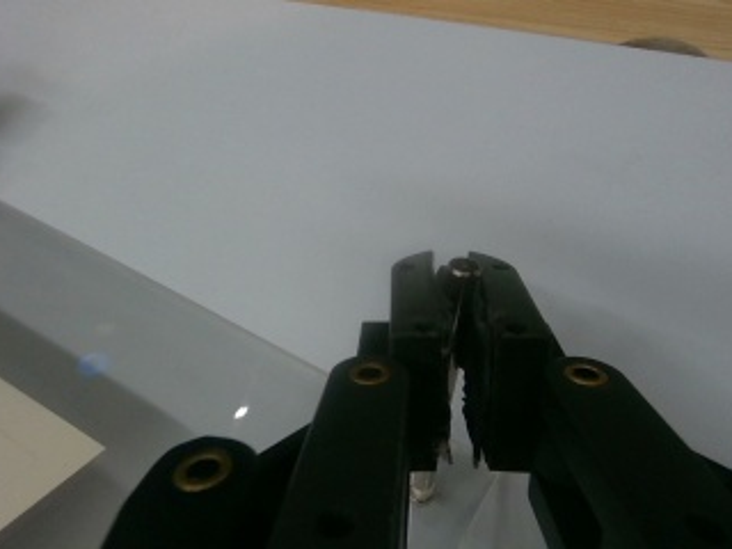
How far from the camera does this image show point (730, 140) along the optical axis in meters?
0.156

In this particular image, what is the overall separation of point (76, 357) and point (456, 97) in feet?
0.581

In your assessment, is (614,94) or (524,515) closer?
(524,515)

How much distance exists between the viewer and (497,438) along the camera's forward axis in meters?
0.077

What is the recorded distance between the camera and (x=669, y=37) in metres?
0.211

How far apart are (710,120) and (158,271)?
0.209m

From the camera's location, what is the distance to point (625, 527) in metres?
0.047

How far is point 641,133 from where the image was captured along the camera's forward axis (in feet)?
0.548

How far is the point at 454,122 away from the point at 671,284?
0.330 feet

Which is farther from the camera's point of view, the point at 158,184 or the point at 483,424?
the point at 158,184

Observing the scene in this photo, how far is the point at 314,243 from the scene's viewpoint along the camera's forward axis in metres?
0.184

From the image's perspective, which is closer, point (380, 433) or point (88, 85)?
point (380, 433)

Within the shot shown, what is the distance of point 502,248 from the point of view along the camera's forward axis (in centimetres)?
16.1

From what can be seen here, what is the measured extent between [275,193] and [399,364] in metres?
0.142

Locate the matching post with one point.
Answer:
(463, 271)

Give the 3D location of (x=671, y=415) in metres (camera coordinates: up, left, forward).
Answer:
(-0.036, -0.079, 0.122)

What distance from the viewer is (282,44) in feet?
0.840

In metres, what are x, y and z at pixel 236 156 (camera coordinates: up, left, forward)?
(0.052, 0.056, 0.221)
